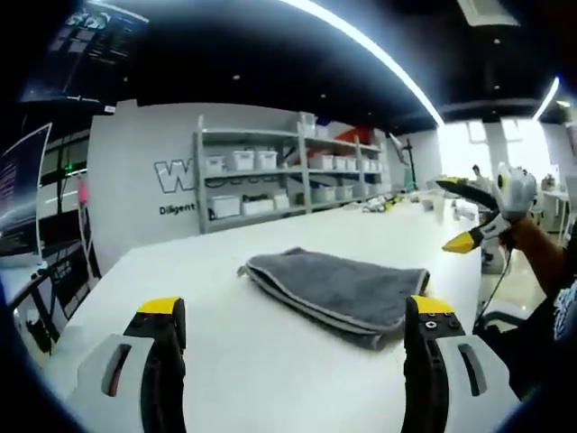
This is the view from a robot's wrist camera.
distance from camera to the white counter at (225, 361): 0.16 metres
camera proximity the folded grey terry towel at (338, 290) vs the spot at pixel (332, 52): The folded grey terry towel at (338, 290)
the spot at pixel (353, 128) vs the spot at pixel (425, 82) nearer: The spot at pixel (425, 82)
